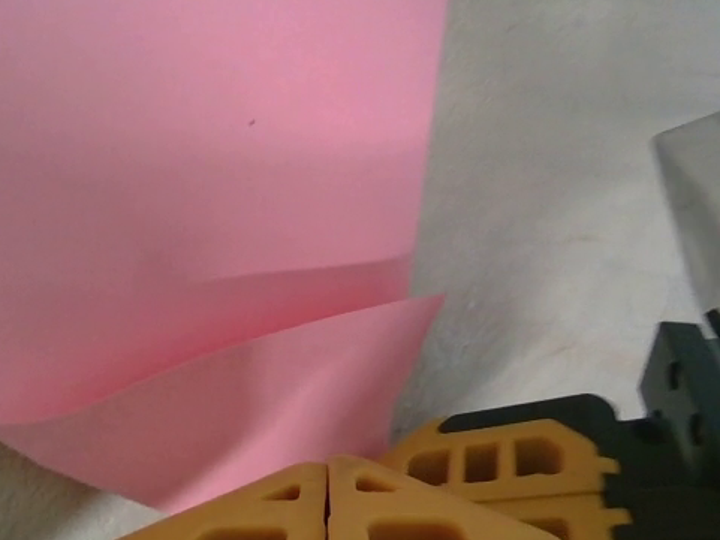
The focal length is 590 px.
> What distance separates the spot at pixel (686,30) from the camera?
25.6 cm from the camera.
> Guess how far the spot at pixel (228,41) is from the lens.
Roughly 8.9 cm from the viewpoint.
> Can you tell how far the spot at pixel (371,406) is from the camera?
14.0 cm or so.
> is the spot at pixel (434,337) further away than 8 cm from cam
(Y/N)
Y
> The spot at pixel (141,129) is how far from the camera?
The depth is 8.1 cm.
